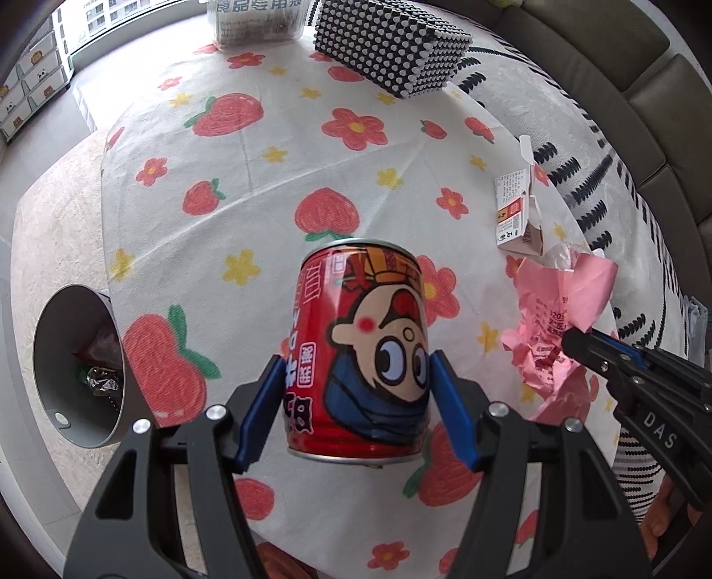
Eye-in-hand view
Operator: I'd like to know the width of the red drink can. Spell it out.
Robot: six centimetres
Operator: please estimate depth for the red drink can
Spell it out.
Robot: nine centimetres
